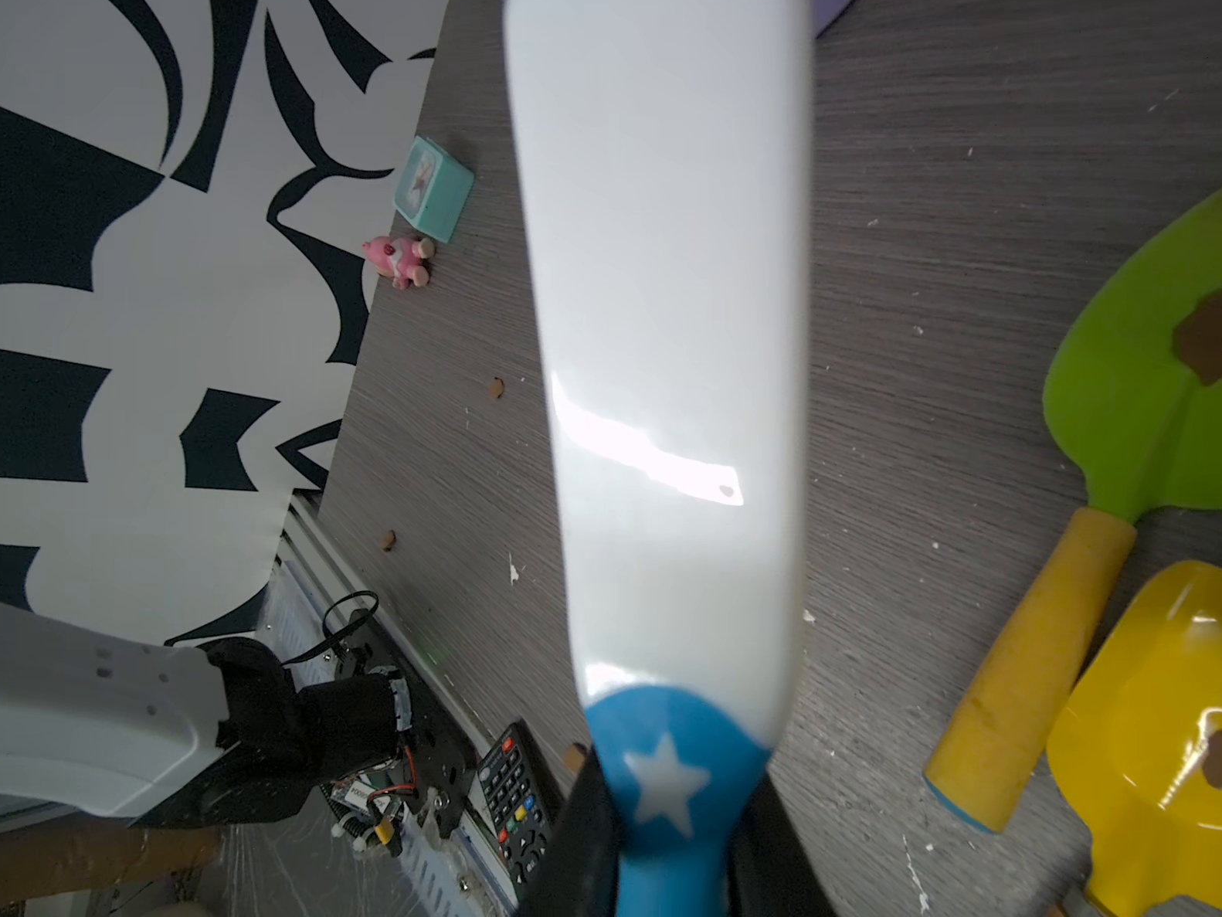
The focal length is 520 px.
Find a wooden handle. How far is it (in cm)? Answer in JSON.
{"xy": [982, 760], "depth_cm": 16.2}
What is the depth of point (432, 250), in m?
0.468
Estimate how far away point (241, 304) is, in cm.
48.2
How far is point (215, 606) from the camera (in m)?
0.564
